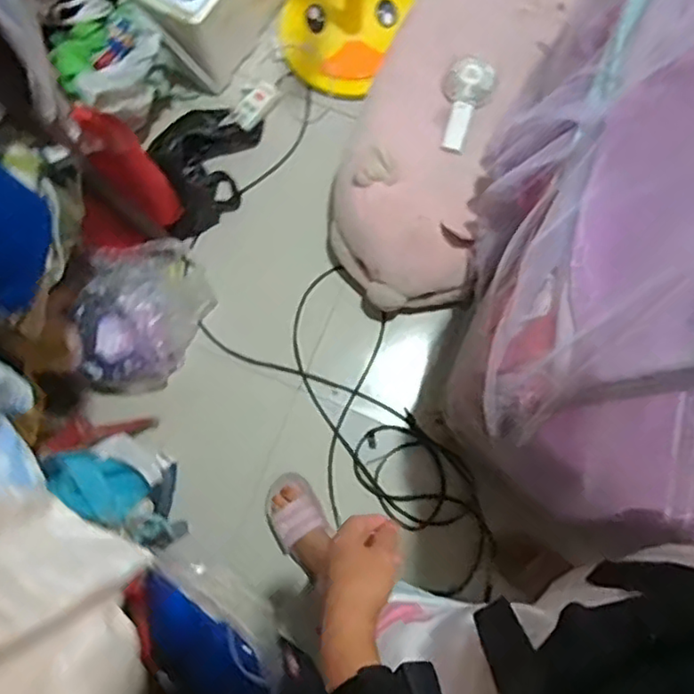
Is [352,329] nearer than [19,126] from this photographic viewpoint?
No

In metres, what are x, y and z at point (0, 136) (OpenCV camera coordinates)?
(-0.460, -0.279, 0.845)

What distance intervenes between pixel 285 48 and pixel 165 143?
0.35 meters

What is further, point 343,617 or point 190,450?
point 190,450

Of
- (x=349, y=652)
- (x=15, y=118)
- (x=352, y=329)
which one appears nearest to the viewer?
(x=349, y=652)

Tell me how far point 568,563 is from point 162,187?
3.420ft

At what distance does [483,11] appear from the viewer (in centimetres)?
118.8

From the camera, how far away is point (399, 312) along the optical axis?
126.8 centimetres

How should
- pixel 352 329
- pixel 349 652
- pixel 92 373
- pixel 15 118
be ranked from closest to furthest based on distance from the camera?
pixel 349 652
pixel 15 118
pixel 92 373
pixel 352 329

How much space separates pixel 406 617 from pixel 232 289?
0.82 metres

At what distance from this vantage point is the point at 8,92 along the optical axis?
0.83 m

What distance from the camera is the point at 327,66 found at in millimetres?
1368

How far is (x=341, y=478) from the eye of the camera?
121.6 cm

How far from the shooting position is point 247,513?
4.092ft

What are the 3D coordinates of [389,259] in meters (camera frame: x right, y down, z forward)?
(0.078, -0.162, 1.174)

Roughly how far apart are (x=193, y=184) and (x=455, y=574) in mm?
914

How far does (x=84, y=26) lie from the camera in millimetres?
1146

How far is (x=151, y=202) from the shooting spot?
120.2 centimetres

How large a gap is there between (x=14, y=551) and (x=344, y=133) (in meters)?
1.19

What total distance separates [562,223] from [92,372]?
84.5cm

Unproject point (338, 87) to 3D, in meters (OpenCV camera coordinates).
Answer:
(-0.018, -0.554, 1.360)

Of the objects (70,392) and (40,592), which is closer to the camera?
(40,592)

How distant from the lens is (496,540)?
3.953 feet
